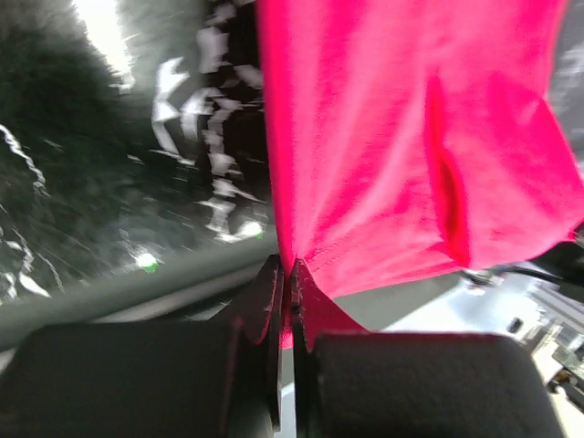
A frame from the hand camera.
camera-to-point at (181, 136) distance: 13.4cm
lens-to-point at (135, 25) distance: 10.8cm
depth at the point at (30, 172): 11.2cm
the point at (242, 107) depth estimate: 14.3cm
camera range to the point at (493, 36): 17.5cm
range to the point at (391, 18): 14.6cm
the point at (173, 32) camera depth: 11.5cm
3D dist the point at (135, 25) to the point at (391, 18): 10.0cm
